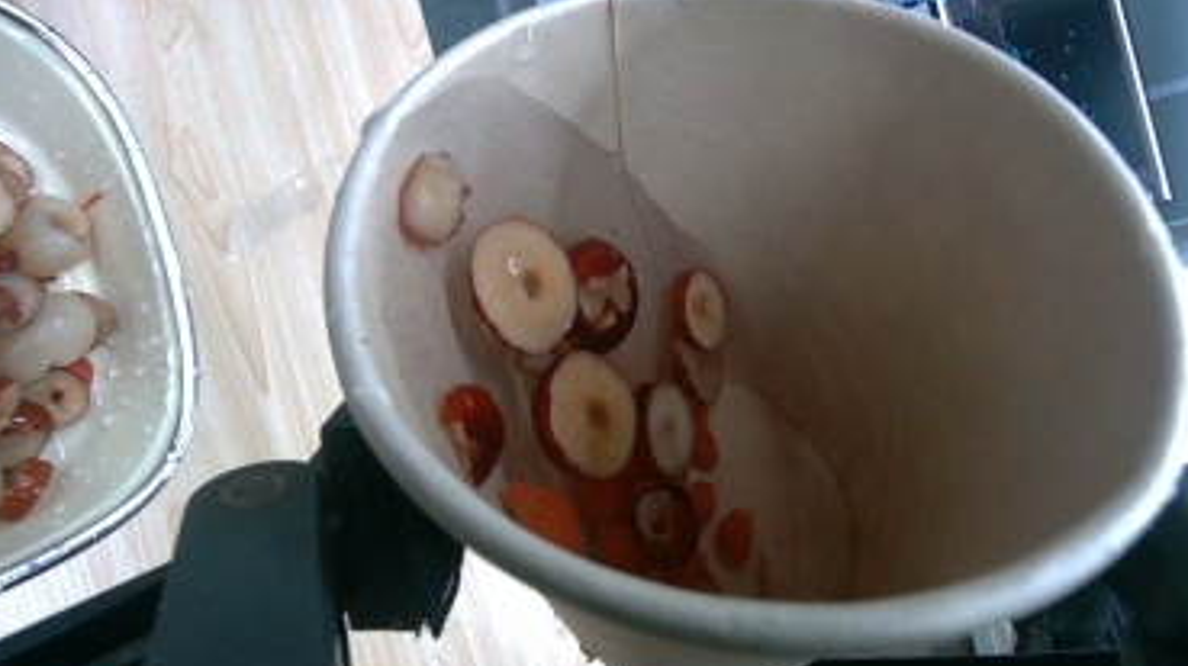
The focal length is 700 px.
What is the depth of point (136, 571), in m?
0.277
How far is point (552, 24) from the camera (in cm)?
9.2
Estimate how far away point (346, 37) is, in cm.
42.9
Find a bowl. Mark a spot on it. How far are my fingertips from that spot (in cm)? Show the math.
Where the fingertips would meet: at (697, 355), depth ≈ 11.2 cm
Bowl: at (764, 130), depth ≈ 11.3 cm
Forward = object depth − fingertip depth = 11.3 − 11.2 = 0.1 cm
Right of the fingertips ≈ 1.1 cm
Down from the fingertips ≈ -3.6 cm
Total distance = √(forward² + right² + down²) = √(0.1² + 1.1² + (-3.6)²) = 3.8 cm
